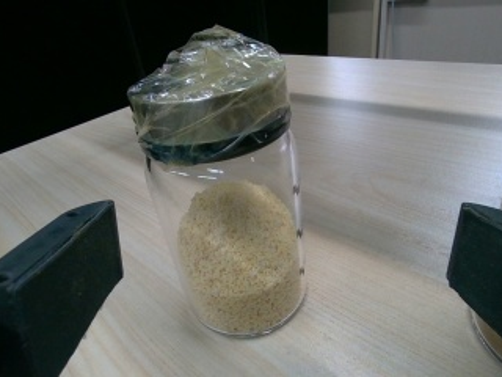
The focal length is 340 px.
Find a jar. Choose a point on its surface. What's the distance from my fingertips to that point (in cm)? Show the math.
Where the fingertips would meet: at (277, 208), depth ≈ 11.2 cm
Jar: at (210, 104), depth ≈ 9.8 cm
Forward = object depth − fingertip depth = 9.8 − 11.2 = -1.4 cm
Right of the fingertips ≈ -2.0 cm
Down from the fingertips ≈ -3.1 cm
Distance = √(forward² + right² + down²) = √((-1.4)² + (-2.0)² + (-3.1)²) = 3.9 cm
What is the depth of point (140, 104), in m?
0.104
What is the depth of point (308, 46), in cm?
133.9
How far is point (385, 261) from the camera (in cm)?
18.0
